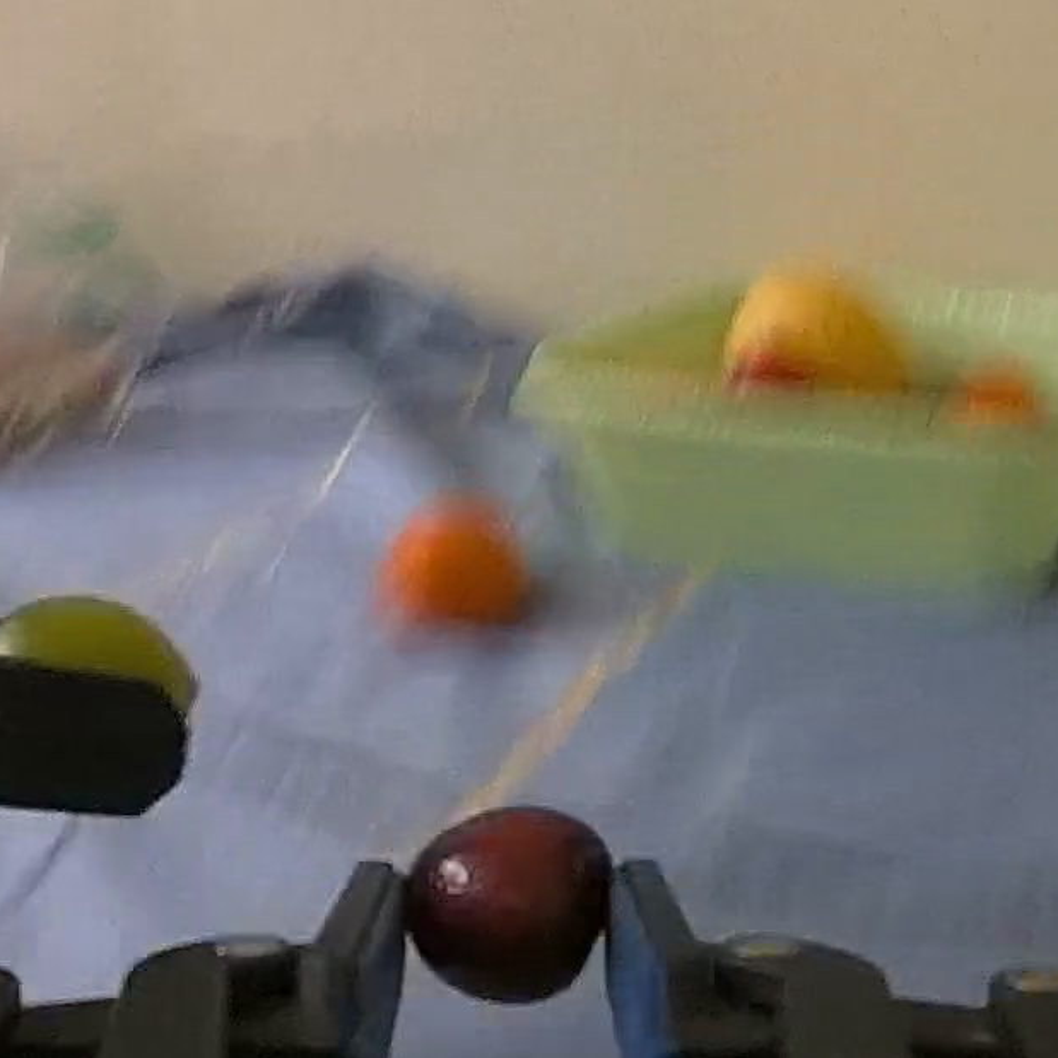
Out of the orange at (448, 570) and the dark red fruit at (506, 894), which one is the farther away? the orange
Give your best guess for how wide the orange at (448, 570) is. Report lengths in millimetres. ~34 millimetres
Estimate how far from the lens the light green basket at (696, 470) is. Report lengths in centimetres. ~33.4 centimetres
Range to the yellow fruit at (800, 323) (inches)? ~14.9 inches
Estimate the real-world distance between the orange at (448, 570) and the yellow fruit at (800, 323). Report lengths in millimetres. ~148 millimetres
